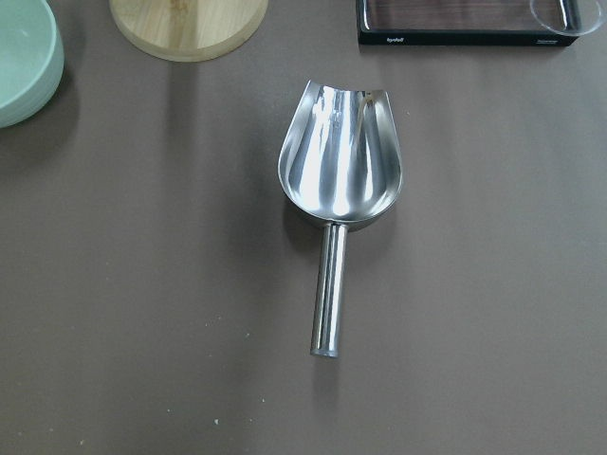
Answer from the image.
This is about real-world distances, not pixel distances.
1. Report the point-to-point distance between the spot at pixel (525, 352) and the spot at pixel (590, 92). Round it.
25 centimeters.
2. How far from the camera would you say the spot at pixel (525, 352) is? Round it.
34 centimeters.
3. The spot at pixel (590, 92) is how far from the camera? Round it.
41 centimeters.
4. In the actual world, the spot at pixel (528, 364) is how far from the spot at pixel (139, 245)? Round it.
32 centimeters.
